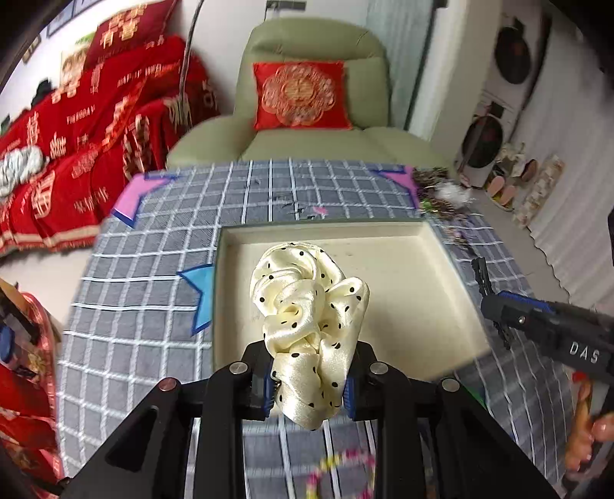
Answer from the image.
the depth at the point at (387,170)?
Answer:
18.7 in.
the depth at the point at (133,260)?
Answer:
10.5 in.
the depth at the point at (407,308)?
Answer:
10.3 in.
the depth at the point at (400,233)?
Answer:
13.2 in.
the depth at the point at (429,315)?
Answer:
10.2 in.
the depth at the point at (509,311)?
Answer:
4.7 in.
